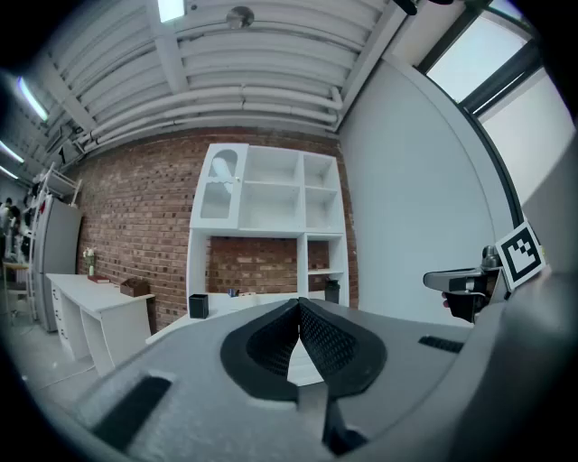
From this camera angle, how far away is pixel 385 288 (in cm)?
86.5

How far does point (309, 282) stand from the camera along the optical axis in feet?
3.496

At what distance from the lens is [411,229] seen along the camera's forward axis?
2.309ft

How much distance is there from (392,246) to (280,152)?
42.32 inches

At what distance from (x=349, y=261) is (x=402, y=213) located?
60.4cm

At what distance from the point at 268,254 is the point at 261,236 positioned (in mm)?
180

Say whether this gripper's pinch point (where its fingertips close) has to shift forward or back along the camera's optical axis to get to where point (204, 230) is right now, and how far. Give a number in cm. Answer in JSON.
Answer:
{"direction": "forward", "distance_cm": 63.9}

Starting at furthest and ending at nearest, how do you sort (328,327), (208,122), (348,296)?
1. (208,122)
2. (348,296)
3. (328,327)

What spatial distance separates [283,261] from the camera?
106.3cm

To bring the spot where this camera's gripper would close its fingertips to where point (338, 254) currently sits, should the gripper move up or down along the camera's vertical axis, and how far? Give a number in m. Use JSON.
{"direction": "down", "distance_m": 0.108}

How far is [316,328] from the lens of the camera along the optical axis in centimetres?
7.9

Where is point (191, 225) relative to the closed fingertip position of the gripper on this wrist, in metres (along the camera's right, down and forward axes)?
(-0.594, -0.089, 0.578)

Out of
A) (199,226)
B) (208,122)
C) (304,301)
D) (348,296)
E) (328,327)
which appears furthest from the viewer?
(208,122)

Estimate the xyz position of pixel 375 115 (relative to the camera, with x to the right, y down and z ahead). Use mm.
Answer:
(728, -1032, 879)

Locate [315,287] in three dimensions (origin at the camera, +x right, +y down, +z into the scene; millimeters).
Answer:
(187, 462, 1066)

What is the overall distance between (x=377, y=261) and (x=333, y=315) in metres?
1.117

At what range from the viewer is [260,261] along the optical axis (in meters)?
1.029

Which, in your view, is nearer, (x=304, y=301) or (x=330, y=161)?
(x=304, y=301)

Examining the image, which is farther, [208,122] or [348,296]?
[208,122]

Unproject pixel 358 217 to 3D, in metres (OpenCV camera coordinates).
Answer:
(0.621, -0.135, 1.207)

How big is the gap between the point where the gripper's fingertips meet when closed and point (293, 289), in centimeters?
100.7

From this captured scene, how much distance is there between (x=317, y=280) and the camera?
108.1 centimetres

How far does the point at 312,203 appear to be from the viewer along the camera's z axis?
1.145 metres

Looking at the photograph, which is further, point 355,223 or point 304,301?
point 355,223

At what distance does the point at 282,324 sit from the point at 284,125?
70.41 inches

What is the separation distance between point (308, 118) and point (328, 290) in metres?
1.656

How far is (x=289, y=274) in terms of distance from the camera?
1.049m
